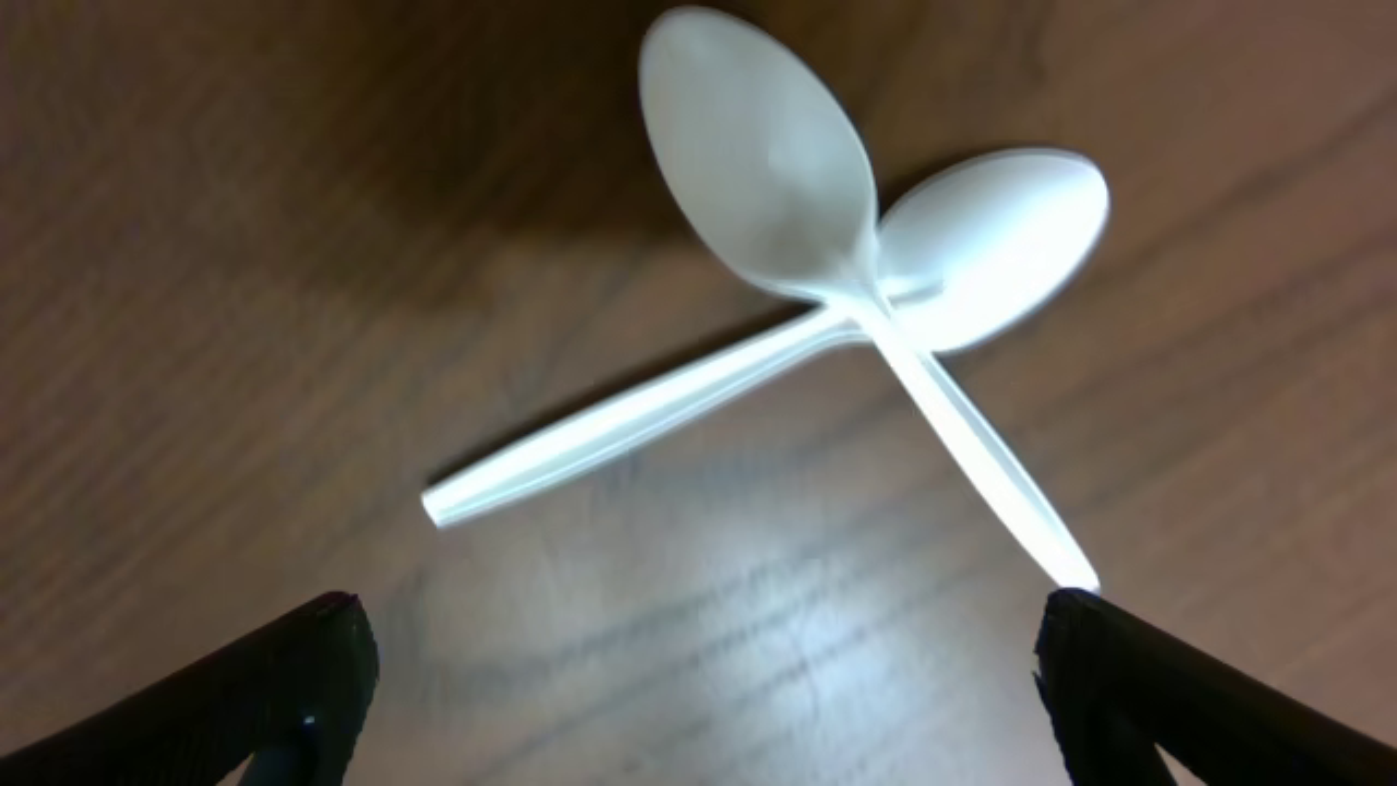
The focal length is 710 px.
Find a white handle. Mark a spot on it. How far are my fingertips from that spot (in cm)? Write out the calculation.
Where the fingertips would meet: at (690, 649), depth ≈ 9.5 cm
White handle: at (642, 413), depth ≈ 16.3 cm
Ahead = object depth - fingertip depth = 16.3 - 9.5 = 6.8 cm
Right of the fingertips ≈ -1.1 cm
Down from the fingertips ≈ -2.9 cm
Distance = √(ahead² + right² + down²) = √(6.8² + (-1.1)² + (-2.9)²) = 7.5 cm
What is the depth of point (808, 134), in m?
0.15
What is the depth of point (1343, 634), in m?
0.19
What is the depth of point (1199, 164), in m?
0.16
